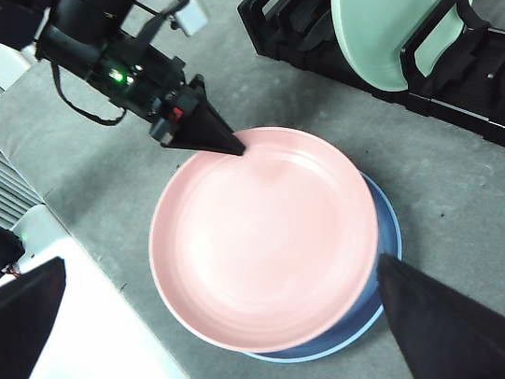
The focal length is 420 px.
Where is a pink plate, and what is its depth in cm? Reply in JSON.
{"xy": [265, 234], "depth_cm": 38.4}
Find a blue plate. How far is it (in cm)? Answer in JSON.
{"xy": [386, 224], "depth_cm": 36.8}
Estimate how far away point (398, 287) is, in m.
0.11
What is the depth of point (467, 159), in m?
0.39
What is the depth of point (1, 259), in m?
0.54
